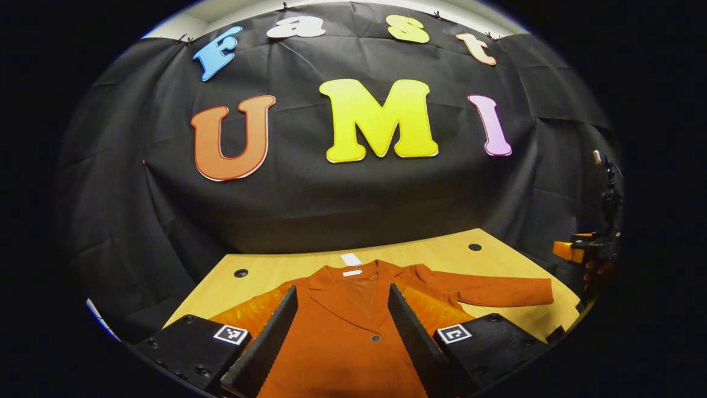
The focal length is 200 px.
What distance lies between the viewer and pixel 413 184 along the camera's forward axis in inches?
22.33

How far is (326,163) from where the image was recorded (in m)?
0.526

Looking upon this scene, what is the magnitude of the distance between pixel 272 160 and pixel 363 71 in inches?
16.65

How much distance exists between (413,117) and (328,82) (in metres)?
0.276

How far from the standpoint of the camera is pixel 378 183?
21.95 inches

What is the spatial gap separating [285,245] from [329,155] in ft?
1.173

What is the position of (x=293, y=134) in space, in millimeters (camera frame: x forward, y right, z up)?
(494, -166, 208)

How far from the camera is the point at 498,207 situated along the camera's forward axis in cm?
60.8

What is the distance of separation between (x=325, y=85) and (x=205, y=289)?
746 mm

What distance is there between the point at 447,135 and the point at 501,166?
0.888 feet

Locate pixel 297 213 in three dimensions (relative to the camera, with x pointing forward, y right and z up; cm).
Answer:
(56.5, -17.0, -5.0)

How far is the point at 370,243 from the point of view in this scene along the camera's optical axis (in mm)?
616

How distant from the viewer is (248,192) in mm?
531

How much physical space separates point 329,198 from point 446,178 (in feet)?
1.236

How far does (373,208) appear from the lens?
586mm

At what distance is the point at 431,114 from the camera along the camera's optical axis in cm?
51.8

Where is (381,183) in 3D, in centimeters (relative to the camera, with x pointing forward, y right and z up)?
(55.8, 8.3, 5.1)

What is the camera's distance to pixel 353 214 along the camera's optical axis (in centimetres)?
58.4
